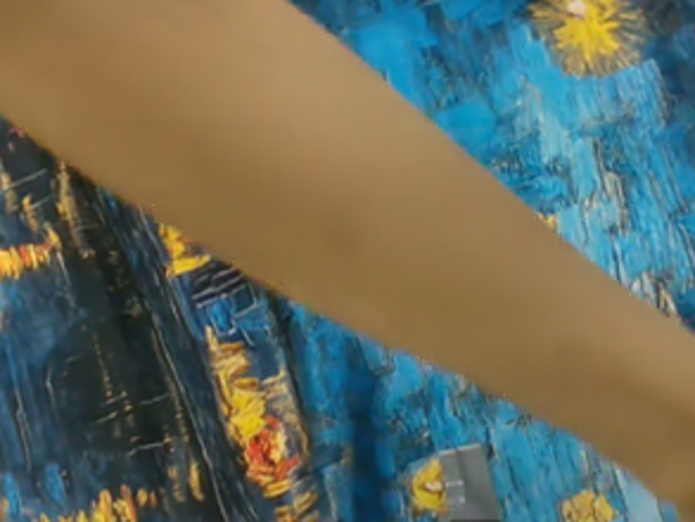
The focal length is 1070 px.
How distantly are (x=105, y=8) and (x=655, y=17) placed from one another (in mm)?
343

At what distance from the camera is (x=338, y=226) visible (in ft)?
0.952

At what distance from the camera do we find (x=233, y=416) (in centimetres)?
53.3

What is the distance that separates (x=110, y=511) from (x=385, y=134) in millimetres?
314

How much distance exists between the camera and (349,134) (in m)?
0.288

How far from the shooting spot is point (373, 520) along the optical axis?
1.680ft

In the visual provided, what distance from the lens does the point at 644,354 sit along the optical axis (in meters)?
0.303

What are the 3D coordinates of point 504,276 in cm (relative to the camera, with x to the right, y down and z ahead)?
(4.4, 0.4, 29.6)

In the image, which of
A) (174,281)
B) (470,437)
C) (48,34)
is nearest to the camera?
(48,34)

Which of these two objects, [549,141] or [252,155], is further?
[549,141]

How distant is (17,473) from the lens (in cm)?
54.3

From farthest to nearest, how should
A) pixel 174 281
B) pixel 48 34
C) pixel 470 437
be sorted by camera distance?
pixel 174 281 → pixel 470 437 → pixel 48 34

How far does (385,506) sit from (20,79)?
296 millimetres

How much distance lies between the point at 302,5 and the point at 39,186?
166 millimetres

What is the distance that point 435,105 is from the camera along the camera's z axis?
547mm

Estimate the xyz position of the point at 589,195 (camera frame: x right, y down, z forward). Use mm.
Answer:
(121, -33, 529)

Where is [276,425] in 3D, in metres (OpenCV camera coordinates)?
(-0.035, 0.081, 0.529)

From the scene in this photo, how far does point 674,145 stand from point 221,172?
31.0cm

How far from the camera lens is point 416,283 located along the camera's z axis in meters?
0.295

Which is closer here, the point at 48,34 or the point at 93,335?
the point at 48,34

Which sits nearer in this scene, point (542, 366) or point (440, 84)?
point (542, 366)

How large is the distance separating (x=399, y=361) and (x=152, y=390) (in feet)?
0.406

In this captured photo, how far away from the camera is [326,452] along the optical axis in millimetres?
514
